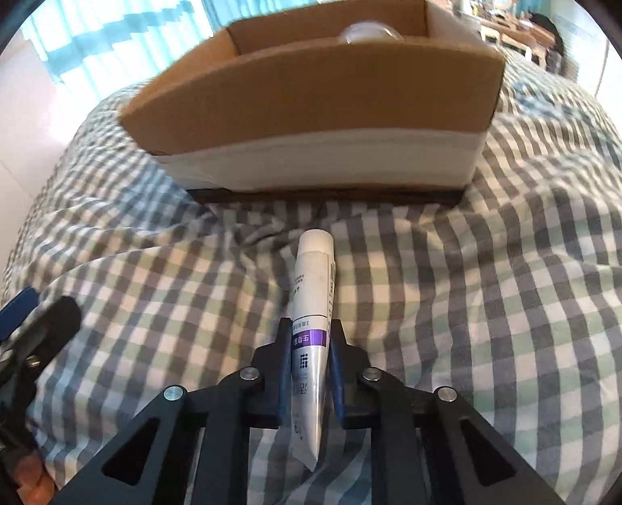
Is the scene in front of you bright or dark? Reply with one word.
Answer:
Bright
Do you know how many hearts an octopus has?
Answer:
An octopus has three hearts.
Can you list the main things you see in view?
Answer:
I see a white tube with a purple band, an open cardboard box, a checked cloth, blue curtains and black gripper jaws.
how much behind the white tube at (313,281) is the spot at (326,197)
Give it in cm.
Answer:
The spot at (326,197) sits 4.9 cm further back.
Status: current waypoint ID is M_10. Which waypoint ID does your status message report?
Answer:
The current waypoint ID is M_10.
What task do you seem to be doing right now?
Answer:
Picking up a tube
